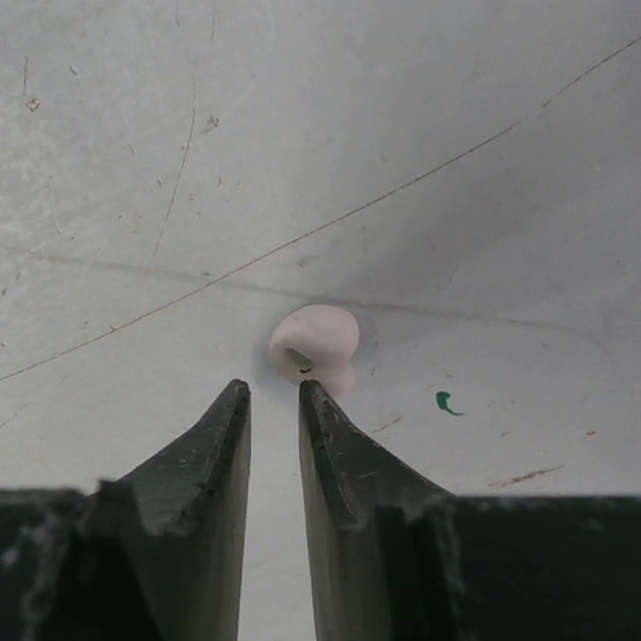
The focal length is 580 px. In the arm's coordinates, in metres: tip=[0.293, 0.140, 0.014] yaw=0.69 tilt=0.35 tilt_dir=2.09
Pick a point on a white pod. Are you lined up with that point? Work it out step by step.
White pod: pixel (314, 339)
Spot straight below the gripper: (269, 367)
Gap right in the image ~ 0.011 m
Gap up in the image ~ 0.009 m
Image right, in the arm's axes = (cos(yaw), sin(yaw)) = (cos(0.69), sin(0.69)) = (0.771, 0.637)
Image up, in the arm's axes = (-sin(yaw), cos(yaw)) = (-0.637, 0.771)
Move = gap right * image right + gap up * image up = 0.011 * (0.771, 0.637) + 0.009 * (-0.637, 0.771) = (0.003, 0.014) m
Goal = tip + move = (0.293, 0.140) + (0.003, 0.014) = (0.296, 0.154) m
Length of the move = sqrt(0.003**2 + 0.014**2) = 0.014 m
Lined up (within 0.02 m)? 0.014 < 0.02, so yes
